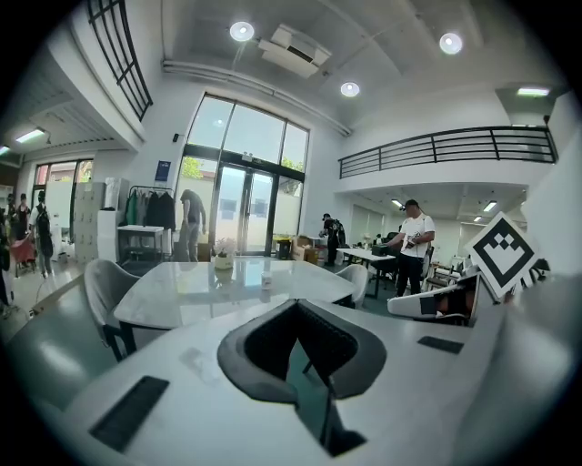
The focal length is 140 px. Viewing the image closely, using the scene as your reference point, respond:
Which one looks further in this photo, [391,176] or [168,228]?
[391,176]

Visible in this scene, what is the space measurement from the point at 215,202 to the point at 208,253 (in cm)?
123.9

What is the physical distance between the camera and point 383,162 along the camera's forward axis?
3248 mm

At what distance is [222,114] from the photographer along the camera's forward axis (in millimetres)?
2752

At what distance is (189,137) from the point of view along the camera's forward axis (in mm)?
2474

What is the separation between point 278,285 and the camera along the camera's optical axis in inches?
27.61

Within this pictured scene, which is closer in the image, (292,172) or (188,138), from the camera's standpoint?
(188,138)

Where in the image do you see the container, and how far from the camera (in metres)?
[265,281], 0.620 metres

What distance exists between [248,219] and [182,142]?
8.140 feet

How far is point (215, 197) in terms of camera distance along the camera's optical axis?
3040 millimetres

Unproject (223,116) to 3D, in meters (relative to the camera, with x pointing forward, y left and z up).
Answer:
(2.780, 1.897, 3.077)

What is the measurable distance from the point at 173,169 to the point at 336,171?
4846mm

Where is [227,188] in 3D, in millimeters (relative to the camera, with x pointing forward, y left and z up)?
(3192, 1683, 1100)

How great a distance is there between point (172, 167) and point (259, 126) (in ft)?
8.533

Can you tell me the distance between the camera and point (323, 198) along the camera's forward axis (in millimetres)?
4453

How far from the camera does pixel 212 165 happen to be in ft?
9.558

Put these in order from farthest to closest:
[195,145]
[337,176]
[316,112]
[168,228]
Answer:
[337,176]
[316,112]
[195,145]
[168,228]

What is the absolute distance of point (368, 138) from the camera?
141.03 inches
